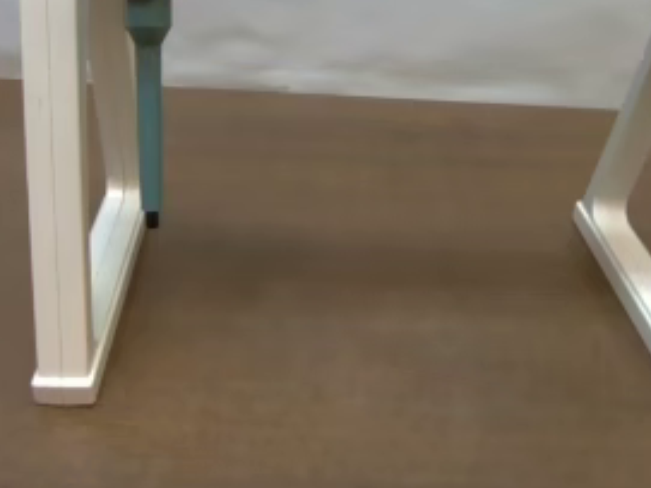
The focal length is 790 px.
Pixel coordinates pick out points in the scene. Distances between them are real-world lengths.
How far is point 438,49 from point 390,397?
0.345 metres

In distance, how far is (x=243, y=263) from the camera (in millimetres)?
429

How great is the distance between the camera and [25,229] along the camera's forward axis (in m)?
0.441

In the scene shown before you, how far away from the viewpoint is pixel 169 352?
36.7 centimetres

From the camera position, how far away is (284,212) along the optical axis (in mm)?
474

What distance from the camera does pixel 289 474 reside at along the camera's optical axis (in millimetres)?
314

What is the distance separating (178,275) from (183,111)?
20.3 cm

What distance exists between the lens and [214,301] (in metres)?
0.400

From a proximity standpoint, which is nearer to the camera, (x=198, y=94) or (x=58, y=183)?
(x=58, y=183)

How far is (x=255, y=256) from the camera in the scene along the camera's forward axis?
1.431 feet

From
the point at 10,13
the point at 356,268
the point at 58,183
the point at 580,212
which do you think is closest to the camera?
the point at 58,183

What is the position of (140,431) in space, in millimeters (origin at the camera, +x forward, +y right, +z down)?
(326, -75, 76)

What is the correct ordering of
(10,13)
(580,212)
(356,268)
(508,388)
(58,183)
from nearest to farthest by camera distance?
(58,183) → (508,388) → (356,268) → (580,212) → (10,13)

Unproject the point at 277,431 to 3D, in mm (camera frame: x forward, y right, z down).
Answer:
(331, -20, 77)

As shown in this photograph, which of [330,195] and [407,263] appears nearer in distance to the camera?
[407,263]

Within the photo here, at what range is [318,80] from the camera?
0.621m

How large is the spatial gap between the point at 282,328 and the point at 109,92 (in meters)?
0.148

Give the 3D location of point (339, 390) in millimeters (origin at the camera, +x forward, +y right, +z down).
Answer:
(353, 6, 64)

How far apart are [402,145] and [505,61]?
0.423 ft

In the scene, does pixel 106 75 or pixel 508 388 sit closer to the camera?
pixel 508 388

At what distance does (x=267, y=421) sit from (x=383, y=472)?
5.3 centimetres

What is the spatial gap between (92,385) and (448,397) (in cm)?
15.4

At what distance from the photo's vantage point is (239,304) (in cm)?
40.1
